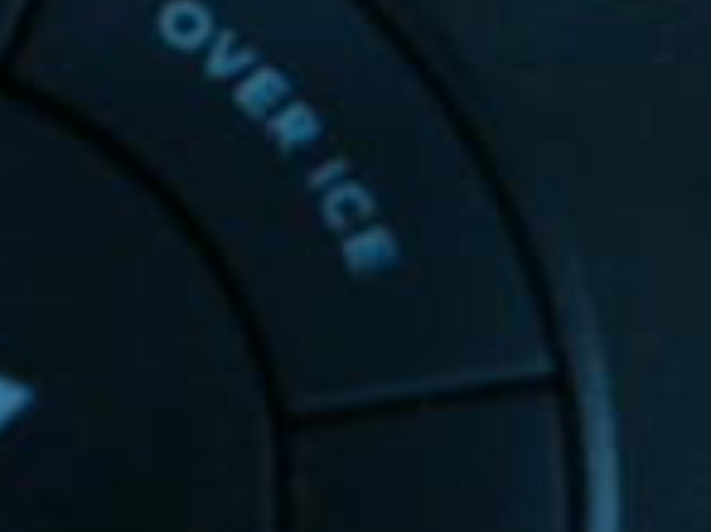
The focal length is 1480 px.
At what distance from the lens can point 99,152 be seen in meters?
0.068

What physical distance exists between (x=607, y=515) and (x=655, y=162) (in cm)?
1.8

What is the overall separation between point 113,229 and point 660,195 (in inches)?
1.05

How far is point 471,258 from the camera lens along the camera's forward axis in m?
0.069

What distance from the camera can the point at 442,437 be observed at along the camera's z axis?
0.067m

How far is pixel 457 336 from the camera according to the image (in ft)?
0.225

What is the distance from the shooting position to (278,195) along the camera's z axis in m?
0.069

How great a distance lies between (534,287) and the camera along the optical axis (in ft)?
0.229

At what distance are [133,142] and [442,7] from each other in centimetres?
1.7

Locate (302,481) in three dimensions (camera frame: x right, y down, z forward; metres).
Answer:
(-0.002, 0.010, 0.066)

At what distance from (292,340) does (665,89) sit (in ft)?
0.076

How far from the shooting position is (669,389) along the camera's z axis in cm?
7.1

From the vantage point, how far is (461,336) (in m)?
0.068

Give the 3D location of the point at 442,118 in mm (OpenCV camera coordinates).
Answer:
(4, -7, 71)

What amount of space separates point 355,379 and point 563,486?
0.011m

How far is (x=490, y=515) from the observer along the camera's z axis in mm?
67

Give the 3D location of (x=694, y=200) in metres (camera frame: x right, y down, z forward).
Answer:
(0.017, -0.003, 0.073)
